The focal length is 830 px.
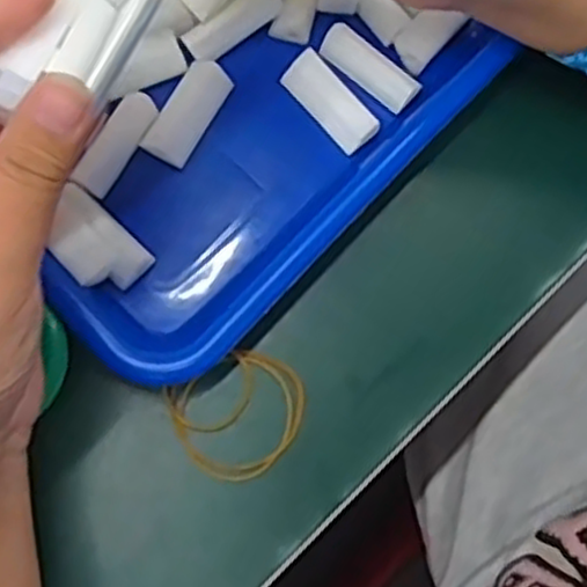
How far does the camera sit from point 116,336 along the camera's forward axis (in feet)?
1.023

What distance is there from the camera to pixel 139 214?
1.118ft

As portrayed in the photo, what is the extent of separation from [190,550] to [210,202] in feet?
0.442

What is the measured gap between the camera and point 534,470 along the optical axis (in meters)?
0.502

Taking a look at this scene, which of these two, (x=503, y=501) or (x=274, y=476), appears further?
(x=503, y=501)

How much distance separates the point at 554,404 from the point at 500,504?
2.55 inches

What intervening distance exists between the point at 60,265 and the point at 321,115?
0.416 feet

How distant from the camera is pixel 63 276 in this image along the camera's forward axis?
0.312m

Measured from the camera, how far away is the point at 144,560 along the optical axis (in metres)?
0.325

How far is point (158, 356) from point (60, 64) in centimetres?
12.4

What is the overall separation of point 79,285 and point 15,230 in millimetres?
100

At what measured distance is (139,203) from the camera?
13.45 inches

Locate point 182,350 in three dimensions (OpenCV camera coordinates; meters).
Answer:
(-0.043, 0.021, 0.321)

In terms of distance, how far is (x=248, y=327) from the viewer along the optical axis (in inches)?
13.20

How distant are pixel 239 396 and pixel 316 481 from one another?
0.044 metres

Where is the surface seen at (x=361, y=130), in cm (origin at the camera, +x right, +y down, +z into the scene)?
(2.8, -6.9, 34.4)

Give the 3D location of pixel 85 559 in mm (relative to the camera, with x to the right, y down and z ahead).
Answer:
(-77, 96, 320)

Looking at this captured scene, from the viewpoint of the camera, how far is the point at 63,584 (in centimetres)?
31.5

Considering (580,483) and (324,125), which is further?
(580,483)

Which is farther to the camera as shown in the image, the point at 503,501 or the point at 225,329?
the point at 503,501

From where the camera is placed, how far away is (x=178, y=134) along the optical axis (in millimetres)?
344
